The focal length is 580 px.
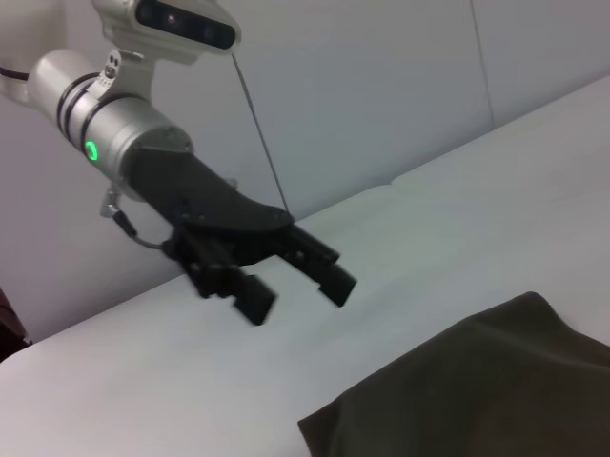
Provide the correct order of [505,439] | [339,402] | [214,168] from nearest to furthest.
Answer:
[505,439] → [339,402] → [214,168]

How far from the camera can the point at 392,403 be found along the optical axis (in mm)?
432

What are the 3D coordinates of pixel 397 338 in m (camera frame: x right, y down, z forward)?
(0.077, 0.095, 0.511)

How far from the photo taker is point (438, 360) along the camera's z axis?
1.507 feet

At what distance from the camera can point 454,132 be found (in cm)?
95.4

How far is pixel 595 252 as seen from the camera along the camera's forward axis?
0.532 meters

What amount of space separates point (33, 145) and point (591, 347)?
2.186 feet

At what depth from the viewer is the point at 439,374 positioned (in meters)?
0.444

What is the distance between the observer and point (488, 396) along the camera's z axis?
16.25 inches

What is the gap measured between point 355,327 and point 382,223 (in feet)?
0.775

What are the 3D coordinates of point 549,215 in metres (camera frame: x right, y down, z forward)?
(0.257, -0.017, 0.625)

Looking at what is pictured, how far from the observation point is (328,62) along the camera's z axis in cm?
84.6

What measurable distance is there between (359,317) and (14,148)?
0.488m

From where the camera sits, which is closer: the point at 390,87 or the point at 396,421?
the point at 396,421

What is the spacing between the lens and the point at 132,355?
652 millimetres

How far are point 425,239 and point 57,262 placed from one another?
49.4cm

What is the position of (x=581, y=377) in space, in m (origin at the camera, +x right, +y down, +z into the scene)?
(0.187, 0.101, 0.403)

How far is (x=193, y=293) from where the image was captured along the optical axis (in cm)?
75.5

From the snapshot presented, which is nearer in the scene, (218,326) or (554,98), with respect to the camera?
(218,326)

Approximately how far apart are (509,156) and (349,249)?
285 millimetres

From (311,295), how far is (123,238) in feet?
1.057

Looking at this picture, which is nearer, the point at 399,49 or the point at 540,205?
the point at 540,205

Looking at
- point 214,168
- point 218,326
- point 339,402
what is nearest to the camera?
point 339,402
